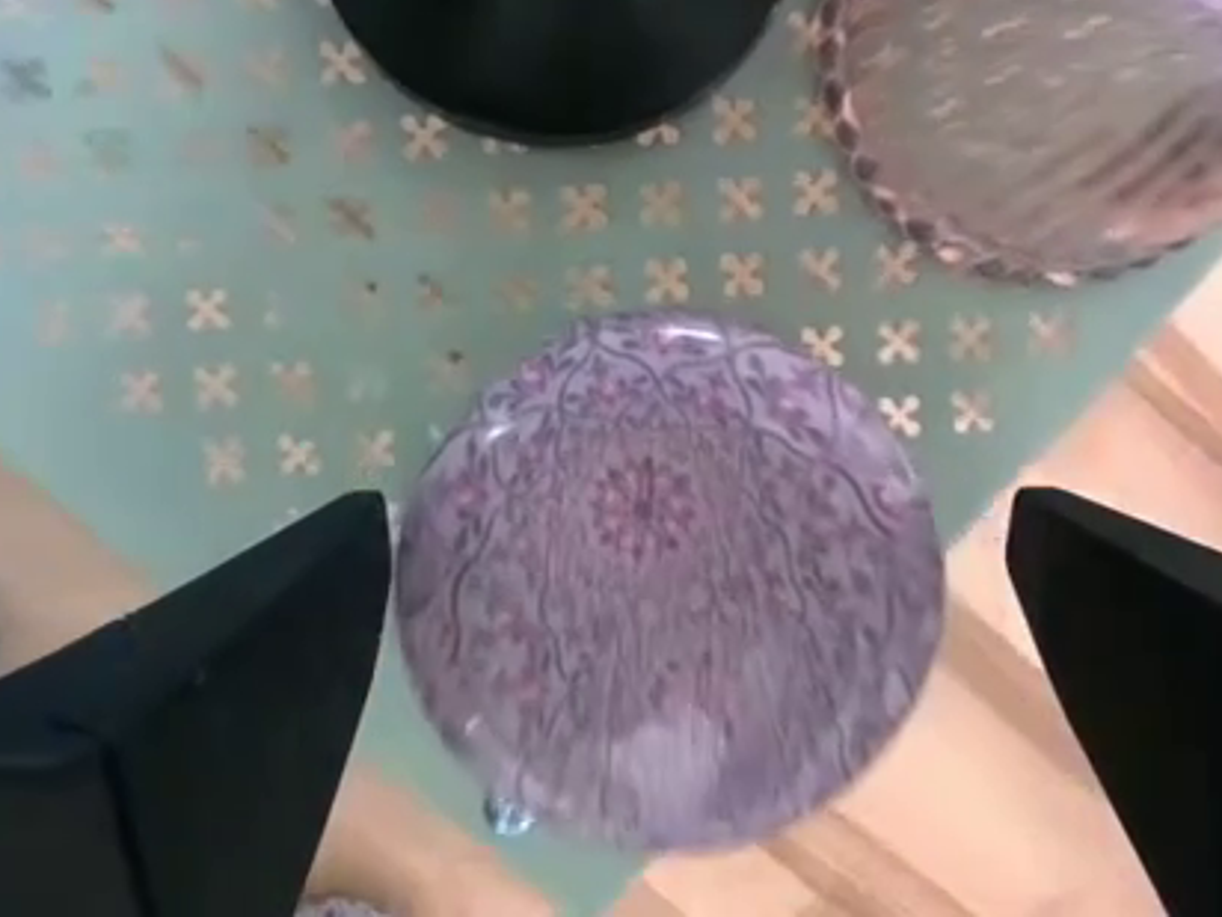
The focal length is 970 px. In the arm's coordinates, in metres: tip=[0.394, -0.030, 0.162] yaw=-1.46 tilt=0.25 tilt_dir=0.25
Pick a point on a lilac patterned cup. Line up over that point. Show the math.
Lilac patterned cup: at (668, 571)
Where the gripper would land: (724, 542)
Gap right in the image ≈ -0.006 m
Gap up in the image ≈ -0.001 m
Image right, in the arm's axes = (cos(yaw), sin(yaw)) = (cos(-1.46), sin(-1.46)) = (0.111, -0.994)
Image up, in the arm's axes = (-sin(yaw), cos(yaw)) = (0.994, 0.111)
Move = gap right · image right + gap up · image up = -0.006 · (0.111, -0.994) + (-0.001) · (0.994, 0.111) = (-0.002, 0.006) m
Goal = tip + move = (0.394, -0.030) + (-0.002, 0.006) = (0.392, -0.024) m
Length of the move = √((-0.002)² + 0.006²) = 0.006 m
Lined up before moving (within 0.02 m)? 0.006 < 0.02, so yes
